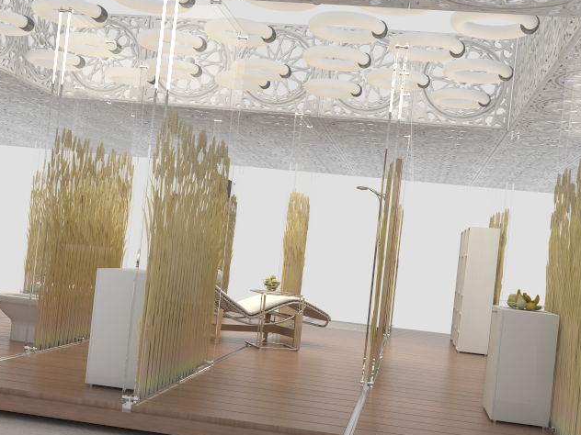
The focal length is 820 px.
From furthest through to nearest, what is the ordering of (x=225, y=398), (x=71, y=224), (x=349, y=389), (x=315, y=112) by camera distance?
(x=315, y=112), (x=71, y=224), (x=349, y=389), (x=225, y=398)

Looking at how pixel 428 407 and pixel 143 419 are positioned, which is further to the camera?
pixel 428 407

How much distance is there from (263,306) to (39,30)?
5.49 m

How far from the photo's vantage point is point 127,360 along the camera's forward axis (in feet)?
15.1

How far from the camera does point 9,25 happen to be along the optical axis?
8.92 meters

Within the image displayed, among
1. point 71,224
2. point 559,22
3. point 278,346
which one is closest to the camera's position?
point 71,224

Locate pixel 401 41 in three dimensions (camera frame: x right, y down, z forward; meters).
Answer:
(1.04, -1.65, 7.73)

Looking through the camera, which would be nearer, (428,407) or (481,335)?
(428,407)

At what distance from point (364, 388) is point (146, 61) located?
18.0ft

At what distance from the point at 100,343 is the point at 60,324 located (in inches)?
63.5

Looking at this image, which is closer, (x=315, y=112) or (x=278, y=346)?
(x=278, y=346)

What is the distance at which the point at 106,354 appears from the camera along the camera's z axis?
496cm

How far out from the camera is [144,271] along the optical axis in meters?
4.72

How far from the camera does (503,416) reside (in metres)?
5.18

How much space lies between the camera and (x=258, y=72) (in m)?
9.91

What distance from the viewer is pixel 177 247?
16.7 ft

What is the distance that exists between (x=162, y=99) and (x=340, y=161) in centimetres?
1099

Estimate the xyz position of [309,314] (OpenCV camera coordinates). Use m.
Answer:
(0.20, 1.05, 8.81)

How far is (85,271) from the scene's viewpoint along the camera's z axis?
270 inches

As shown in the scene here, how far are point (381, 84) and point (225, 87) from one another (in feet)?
13.4

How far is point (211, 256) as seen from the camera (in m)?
5.97

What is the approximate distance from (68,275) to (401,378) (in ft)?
9.37

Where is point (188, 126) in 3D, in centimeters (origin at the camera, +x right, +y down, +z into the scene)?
(-63, -57, 509)
